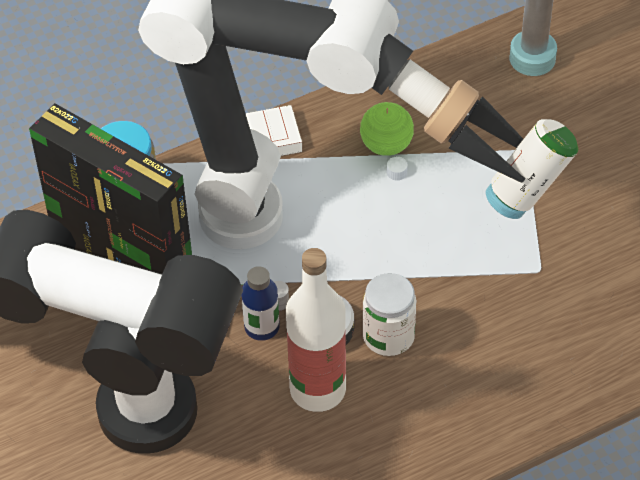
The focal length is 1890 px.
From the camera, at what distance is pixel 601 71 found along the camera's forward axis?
2.886 metres

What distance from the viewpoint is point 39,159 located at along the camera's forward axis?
2.509 m

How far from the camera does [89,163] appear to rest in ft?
7.971

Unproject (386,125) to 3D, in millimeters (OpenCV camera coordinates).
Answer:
(96, -166, 2737)

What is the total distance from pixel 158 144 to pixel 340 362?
1.395 meters

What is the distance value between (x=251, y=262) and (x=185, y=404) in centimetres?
26.8

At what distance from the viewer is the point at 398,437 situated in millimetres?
2511

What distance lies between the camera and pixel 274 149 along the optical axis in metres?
2.648

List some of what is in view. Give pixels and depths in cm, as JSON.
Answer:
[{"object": "cap", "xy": [397, 168], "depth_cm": 275.4}]

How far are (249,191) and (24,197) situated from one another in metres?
1.203

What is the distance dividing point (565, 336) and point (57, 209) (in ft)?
2.354

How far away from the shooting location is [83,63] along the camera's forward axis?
3902 mm

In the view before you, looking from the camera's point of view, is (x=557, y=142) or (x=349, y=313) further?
(x=349, y=313)

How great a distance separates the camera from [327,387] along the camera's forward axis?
2492mm

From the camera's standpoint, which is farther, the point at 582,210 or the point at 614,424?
the point at 582,210

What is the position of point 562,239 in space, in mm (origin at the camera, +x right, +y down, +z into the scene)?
(346, -1, 2700)

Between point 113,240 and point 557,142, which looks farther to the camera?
point 113,240

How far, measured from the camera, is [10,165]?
3.746 m
